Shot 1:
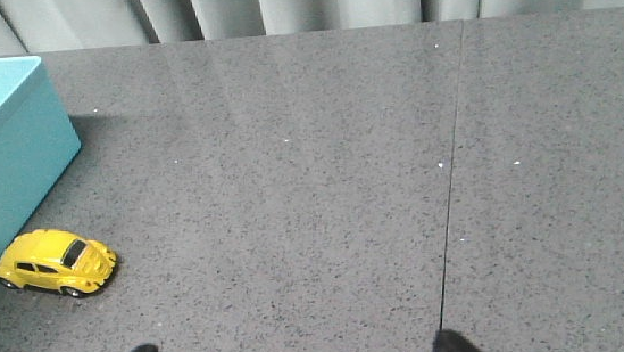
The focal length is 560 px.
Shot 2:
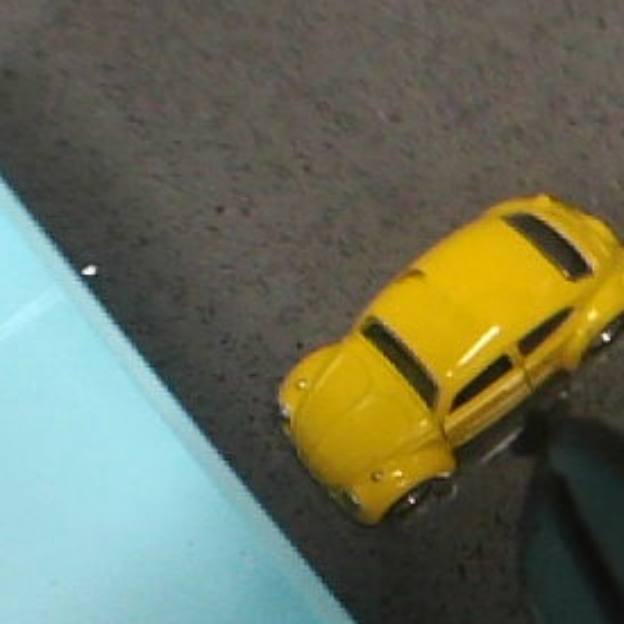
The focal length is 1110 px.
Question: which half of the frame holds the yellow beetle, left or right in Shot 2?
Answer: right

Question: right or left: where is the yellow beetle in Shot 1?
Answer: left

